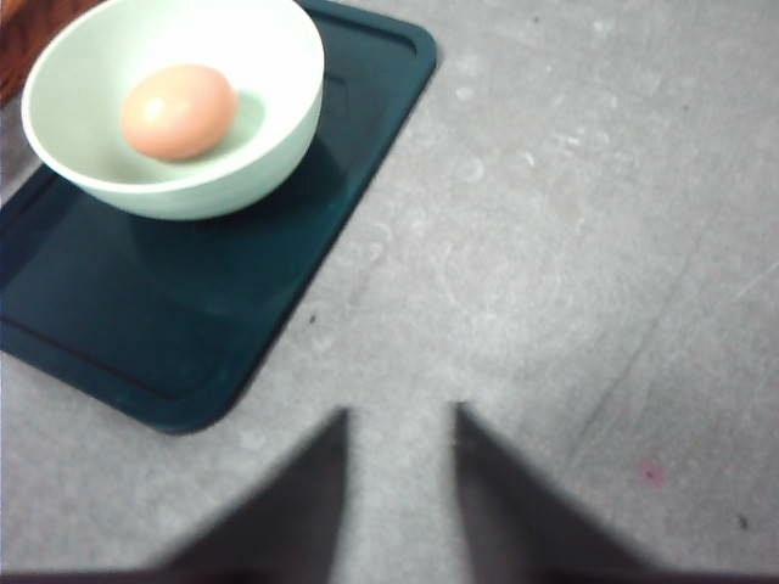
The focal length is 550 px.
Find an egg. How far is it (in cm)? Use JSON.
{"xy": [179, 110], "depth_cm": 26.0}
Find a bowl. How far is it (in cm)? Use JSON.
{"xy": [263, 43], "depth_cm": 27.7}
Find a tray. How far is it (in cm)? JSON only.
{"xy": [155, 315], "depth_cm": 25.5}
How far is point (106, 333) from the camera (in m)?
0.251
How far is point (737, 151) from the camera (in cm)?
29.7
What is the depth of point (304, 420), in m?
0.236
